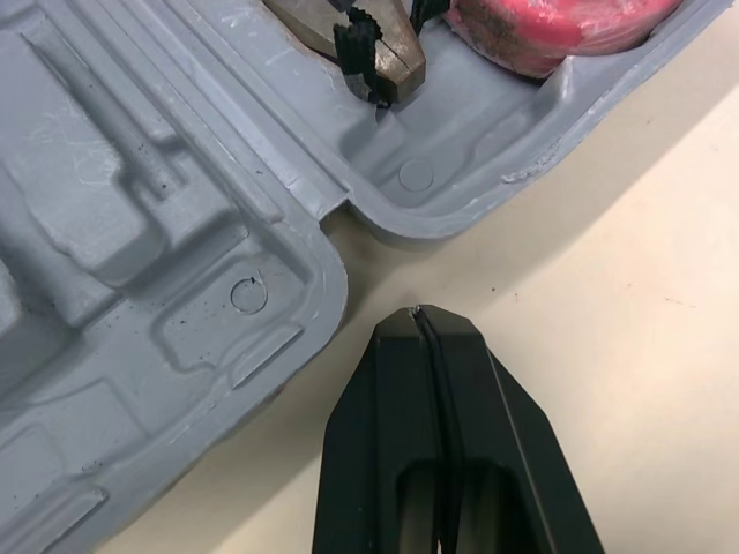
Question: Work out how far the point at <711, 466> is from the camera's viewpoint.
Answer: 0.099 metres

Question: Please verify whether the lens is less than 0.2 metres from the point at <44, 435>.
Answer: Yes

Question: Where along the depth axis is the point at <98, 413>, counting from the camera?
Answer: 0.091 metres

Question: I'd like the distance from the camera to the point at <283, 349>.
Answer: 0.085 metres

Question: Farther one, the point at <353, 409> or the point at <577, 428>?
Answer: The point at <577, 428>

